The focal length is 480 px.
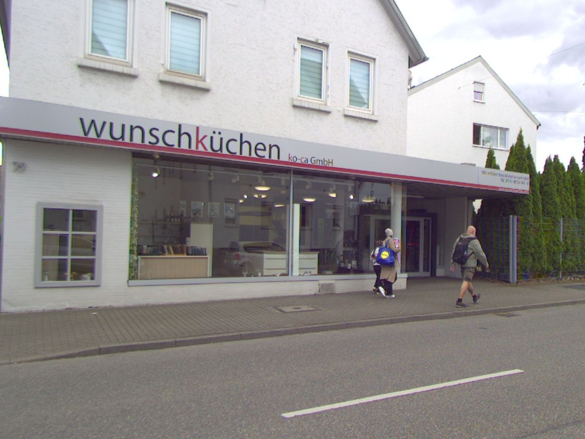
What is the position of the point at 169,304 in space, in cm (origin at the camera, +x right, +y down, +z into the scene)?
(-239, 161, 979)

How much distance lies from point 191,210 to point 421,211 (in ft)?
27.2

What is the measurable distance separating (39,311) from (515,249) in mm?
13294

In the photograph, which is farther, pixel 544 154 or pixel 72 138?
pixel 544 154

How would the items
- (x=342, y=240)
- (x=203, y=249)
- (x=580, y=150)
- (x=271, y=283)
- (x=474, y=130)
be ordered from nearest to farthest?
1. (x=271, y=283)
2. (x=203, y=249)
3. (x=342, y=240)
4. (x=580, y=150)
5. (x=474, y=130)

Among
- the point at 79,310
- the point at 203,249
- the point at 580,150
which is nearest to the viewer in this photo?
the point at 79,310

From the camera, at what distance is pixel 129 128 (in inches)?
373

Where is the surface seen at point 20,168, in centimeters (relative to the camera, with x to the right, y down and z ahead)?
(-482, -86, 922)

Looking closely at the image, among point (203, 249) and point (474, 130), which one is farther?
point (474, 130)

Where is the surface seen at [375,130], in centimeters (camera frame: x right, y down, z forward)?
(223, -227, 1278)

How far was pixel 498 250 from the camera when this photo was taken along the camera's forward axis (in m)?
15.7

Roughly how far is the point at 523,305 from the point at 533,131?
26.0 metres

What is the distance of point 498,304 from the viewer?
10493mm

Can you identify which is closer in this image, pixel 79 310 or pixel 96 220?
pixel 79 310

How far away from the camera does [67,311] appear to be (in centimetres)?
908

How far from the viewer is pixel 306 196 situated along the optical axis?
20.3 meters

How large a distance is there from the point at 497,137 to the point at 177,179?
24.3 meters

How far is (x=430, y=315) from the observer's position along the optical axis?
9.48m

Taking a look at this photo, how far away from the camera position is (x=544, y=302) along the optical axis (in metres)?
11.1

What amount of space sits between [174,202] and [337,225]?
5.11 meters

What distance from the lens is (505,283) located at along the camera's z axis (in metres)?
13.9

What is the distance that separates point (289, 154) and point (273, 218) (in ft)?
28.8

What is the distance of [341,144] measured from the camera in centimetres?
1168
